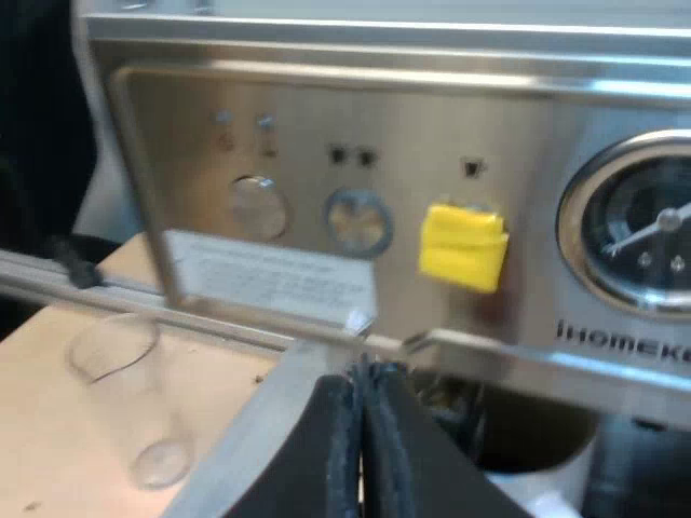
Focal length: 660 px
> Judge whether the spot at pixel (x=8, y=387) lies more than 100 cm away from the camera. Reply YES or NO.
NO
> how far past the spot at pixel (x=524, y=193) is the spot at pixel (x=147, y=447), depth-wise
25.8 cm
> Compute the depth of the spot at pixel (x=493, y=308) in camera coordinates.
17.8 cm
